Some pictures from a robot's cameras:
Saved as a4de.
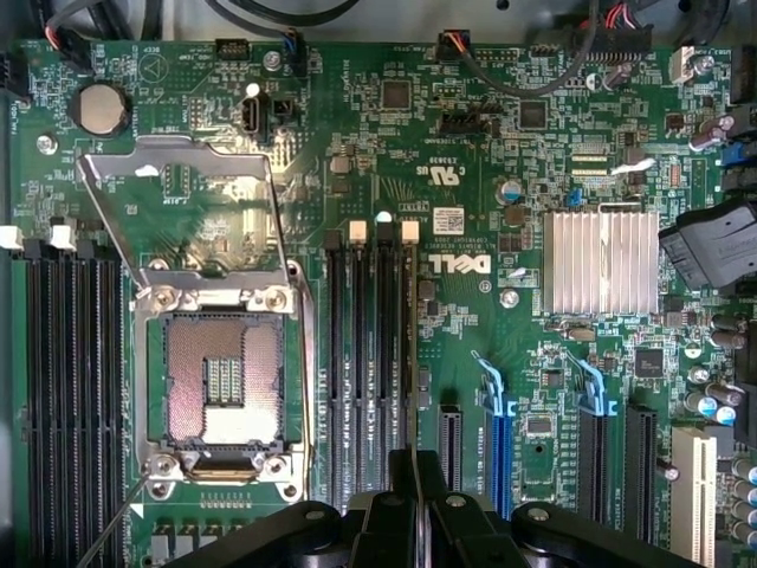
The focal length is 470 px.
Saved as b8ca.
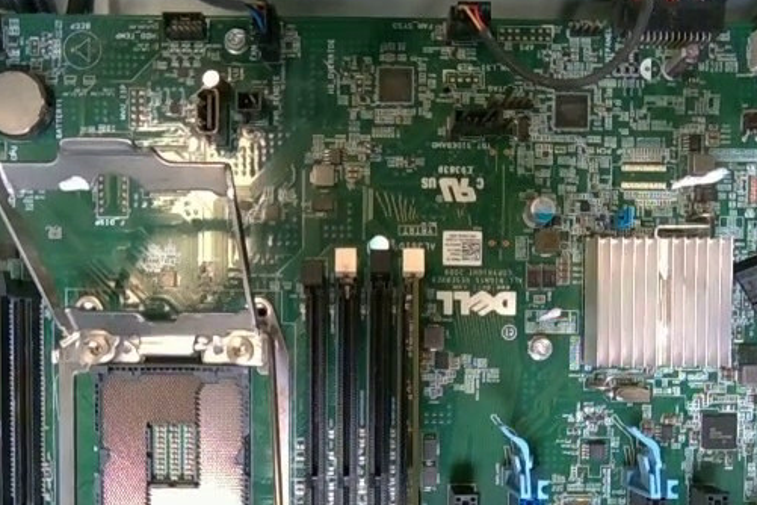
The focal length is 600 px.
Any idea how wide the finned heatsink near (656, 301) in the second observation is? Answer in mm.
45
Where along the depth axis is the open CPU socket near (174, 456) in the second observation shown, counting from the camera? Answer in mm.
198
